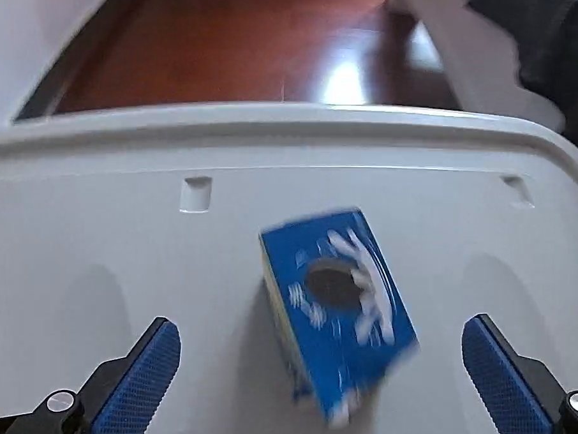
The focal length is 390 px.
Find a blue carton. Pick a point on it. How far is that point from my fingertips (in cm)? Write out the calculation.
Where the fingertips would meet: pixel (322, 322), depth ≈ 13.1 cm
Blue carton: pixel (343, 324), depth ≈ 15.8 cm
Ahead = object depth − fingertip depth = 15.8 − 13.1 = 2.7 cm
Right of the fingertips ≈ 0.8 cm
Down from the fingertips ≈ 0.8 cm
Distance = √(ahead² + right² + down²) = √(2.7² + 0.8² + 0.8²) = 2.9 cm
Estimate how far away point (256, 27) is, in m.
1.16
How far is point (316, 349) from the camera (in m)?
0.15
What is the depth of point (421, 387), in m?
0.19
